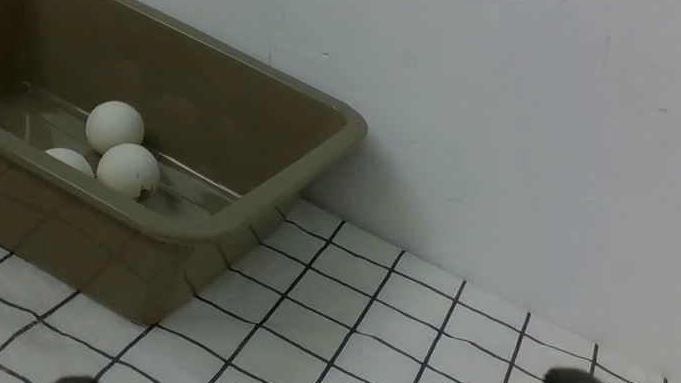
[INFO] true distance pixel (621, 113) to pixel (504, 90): 7 centimeters
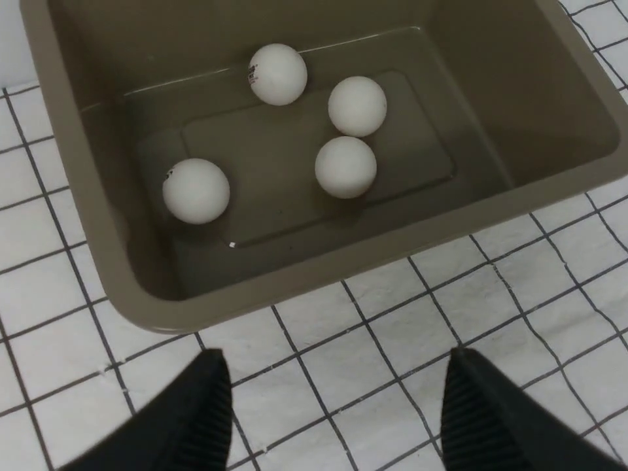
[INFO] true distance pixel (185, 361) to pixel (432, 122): 25 centimeters
